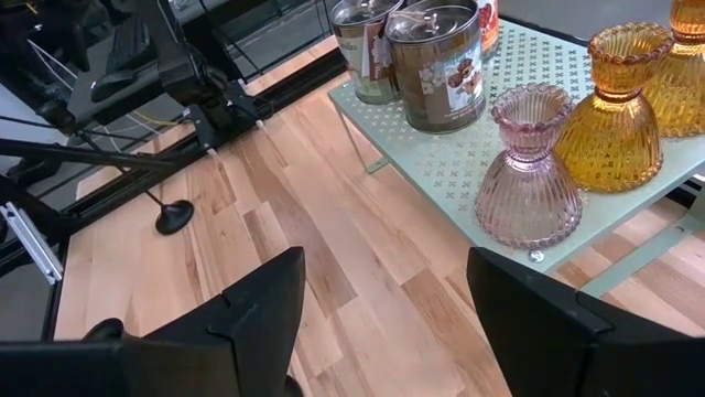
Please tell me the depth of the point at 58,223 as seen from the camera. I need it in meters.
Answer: approx. 0.648 m
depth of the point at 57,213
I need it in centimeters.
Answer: approx. 64.7 cm
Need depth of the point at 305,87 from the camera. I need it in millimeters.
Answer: approx. 726 mm
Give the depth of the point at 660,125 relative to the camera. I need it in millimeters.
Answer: approx. 248 mm
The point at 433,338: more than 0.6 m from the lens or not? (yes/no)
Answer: no
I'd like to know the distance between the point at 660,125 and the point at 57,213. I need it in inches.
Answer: approx. 34.1 in
